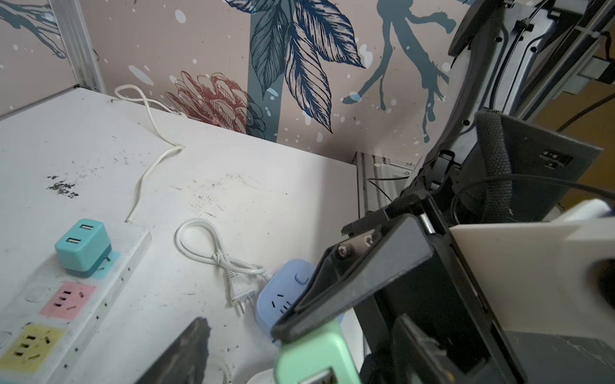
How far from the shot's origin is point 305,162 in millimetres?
570

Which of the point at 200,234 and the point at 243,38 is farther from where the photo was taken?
the point at 243,38

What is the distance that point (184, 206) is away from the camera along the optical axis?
40.5cm

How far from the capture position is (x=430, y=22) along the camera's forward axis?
1.501 feet

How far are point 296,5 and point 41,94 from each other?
0.60 meters

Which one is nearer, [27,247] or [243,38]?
[27,247]

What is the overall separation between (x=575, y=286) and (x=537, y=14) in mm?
288

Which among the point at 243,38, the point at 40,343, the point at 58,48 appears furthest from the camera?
the point at 58,48

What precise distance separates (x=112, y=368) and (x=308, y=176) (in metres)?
0.40

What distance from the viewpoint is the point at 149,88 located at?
623mm

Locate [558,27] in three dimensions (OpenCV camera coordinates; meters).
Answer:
(0.254, -0.156, 0.254)

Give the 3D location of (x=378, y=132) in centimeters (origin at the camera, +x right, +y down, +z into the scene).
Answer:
(17.4, -13.9, 61.2)

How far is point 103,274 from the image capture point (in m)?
0.28

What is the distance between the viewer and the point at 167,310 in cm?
29.3

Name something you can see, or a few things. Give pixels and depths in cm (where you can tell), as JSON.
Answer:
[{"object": "pale blue socket cube", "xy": [284, 295], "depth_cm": 30.8}, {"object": "looped white cable", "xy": [218, 242]}]

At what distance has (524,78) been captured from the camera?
25.3 centimetres

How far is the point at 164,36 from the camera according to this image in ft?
1.75

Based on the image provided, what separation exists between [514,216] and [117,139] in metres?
0.62
